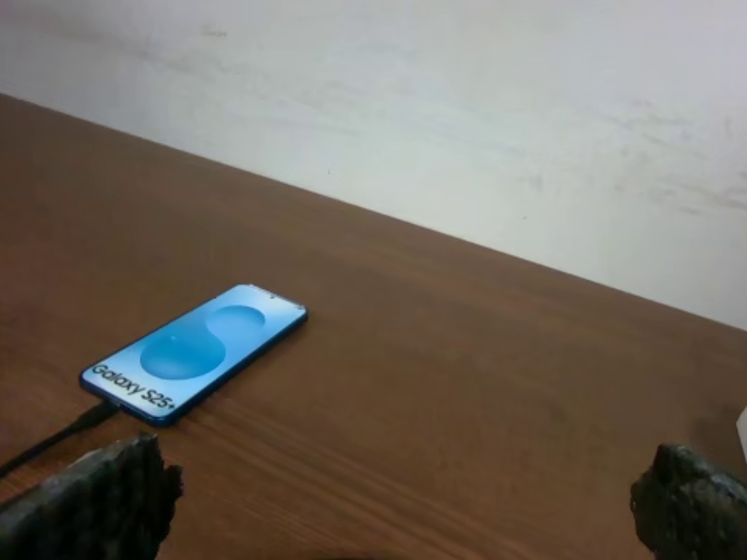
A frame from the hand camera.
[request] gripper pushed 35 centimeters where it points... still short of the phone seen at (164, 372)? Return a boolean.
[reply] false
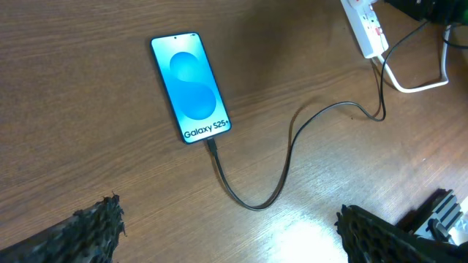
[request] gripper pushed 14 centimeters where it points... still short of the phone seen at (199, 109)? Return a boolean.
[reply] true
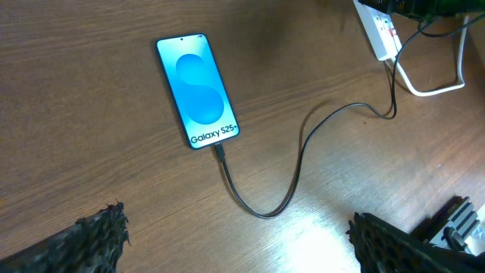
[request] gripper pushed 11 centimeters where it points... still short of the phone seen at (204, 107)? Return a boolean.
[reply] true
